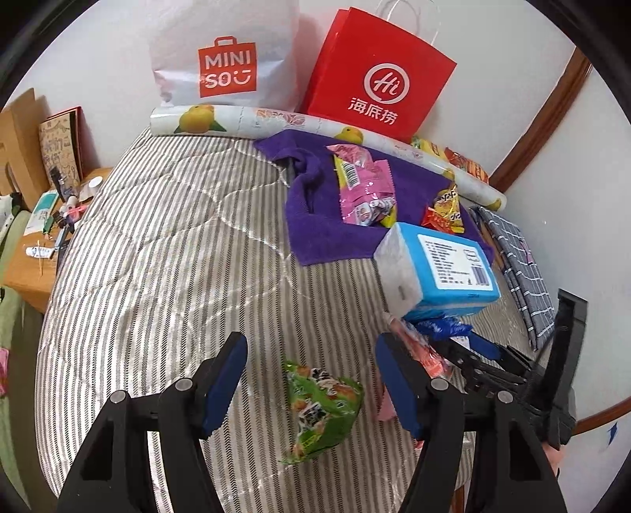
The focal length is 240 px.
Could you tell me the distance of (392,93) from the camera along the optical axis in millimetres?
330

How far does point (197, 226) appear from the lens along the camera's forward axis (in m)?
0.23

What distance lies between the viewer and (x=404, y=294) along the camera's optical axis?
219 mm

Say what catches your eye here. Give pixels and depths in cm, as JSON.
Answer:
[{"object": "striped bed", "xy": [158, 257], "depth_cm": 19.7}, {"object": "green snack packet", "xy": [322, 410], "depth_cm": 12.8}]

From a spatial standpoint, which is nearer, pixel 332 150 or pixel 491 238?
pixel 332 150

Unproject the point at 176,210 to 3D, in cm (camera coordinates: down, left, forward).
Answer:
(-7.0, 14.9, 23.1)

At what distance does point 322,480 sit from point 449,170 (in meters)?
0.57

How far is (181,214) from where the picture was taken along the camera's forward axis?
9.11 inches

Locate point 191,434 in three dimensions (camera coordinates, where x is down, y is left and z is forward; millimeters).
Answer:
(46, 35, 52)

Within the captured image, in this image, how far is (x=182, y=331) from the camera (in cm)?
17.0

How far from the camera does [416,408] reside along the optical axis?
6.6 cm

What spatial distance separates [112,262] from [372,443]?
289 millimetres

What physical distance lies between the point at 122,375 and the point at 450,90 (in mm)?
773

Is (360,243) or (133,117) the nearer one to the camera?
(360,243)

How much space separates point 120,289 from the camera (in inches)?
6.60

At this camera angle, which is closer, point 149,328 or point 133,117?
point 149,328

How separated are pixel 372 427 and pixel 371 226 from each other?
0.652 feet

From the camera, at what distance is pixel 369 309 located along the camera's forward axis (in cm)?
23.9
